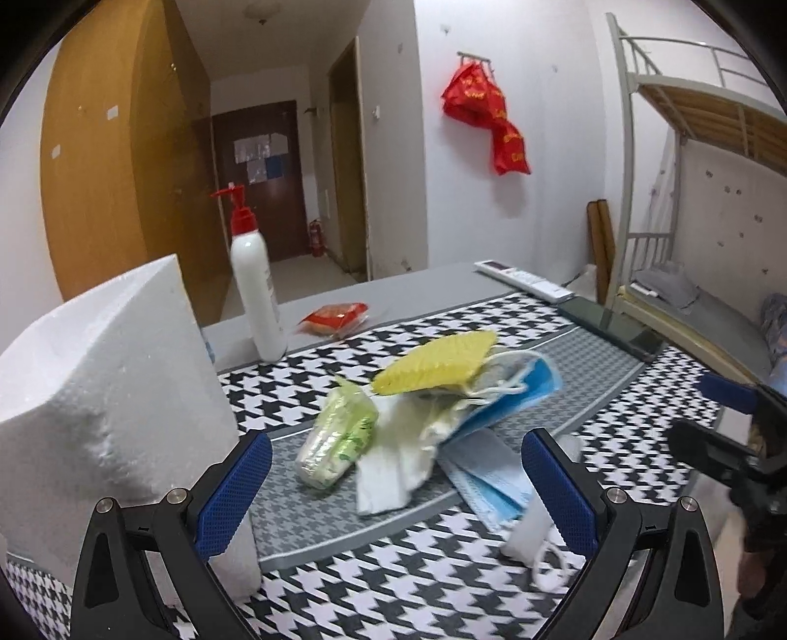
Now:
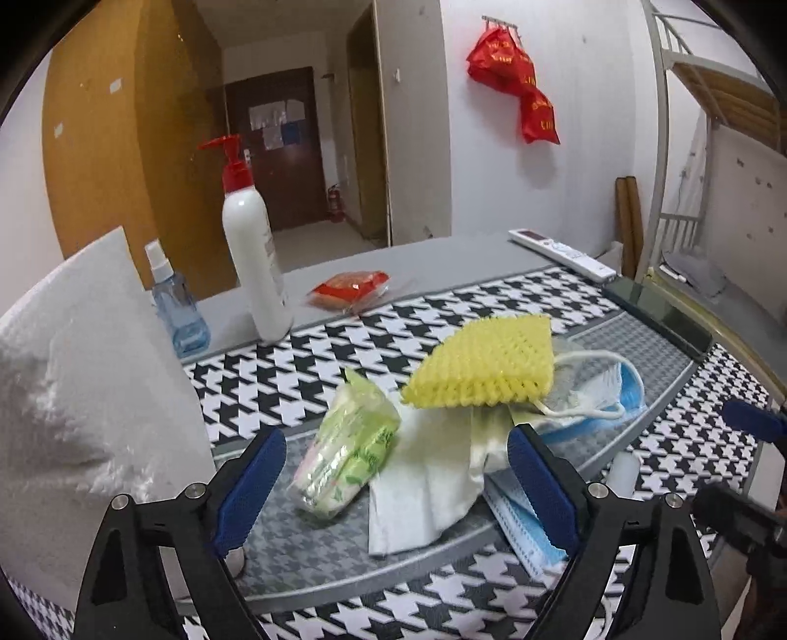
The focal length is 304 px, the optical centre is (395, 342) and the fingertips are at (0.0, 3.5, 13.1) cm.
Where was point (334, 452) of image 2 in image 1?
[329, 435]
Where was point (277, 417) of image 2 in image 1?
[279, 420]
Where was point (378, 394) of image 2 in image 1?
[362, 392]
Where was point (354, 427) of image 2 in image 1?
[343, 416]
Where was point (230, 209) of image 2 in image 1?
[238, 250]
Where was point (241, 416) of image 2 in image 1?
[248, 420]
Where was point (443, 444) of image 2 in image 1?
[410, 429]
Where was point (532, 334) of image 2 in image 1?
[476, 343]
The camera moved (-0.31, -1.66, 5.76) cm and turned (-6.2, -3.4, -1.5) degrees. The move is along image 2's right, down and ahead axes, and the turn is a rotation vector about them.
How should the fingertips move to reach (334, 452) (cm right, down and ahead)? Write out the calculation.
Match in image 1: (329, 435)
Lens distortion: small
With the camera's turn undone = (329, 435) rotated by (6.2, 3.4, 1.5) degrees = (347, 398)
Disparity in y = 398 - 452 = -54 px
Pixels from centre = 398 - 342 = 56 px
Depth = (focal length * move down - pixels from centre * move ahead) / disparity = (304 * (-1.66) - 56 * 5.76) / (-54) = (-504.64 - 322.56) / (-54) = -827.2 / (-54) = 15.3 cm
Right of the camera ~ -3.3 cm
Down from the camera ~ 5.9 cm
Offset = (right, down, depth) - fingertips = (-3.3, 5.9, 15.3) - (0.0, 3.5, 13.1) = (-3.3, 2.4, 2.2) cm
Would closing now pinch that exact spot? no
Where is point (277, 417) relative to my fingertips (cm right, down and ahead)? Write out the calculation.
Match in image 1: (279, 420)
Lens distortion: small
With the camera's turn undone = (279, 420) rotated by (6.2, 3.4, 1.5) degrees = (300, 382)
Disparity in y = 382 - 417 = -35 px
Pixels from centre = 382 - 342 = 40 px
Depth = (focal length * move down - pixels from centre * move ahead) / disparity = (304 * (-1.66) - 40 * 5.76) / (-35) = (-504.64 - 230.4) / (-35) = -735.04 / (-35) = 21.0 cm
Right of the camera ~ -8.8 cm
Down from the camera ~ 5.6 cm
Offset = (right, down, depth) - fingertips = (-8.8, 5.6, 21.0) - (0.0, 3.5, 13.1) = (-8.8, 2.1, 7.9) cm
Would closing now pinch that exact spot? no
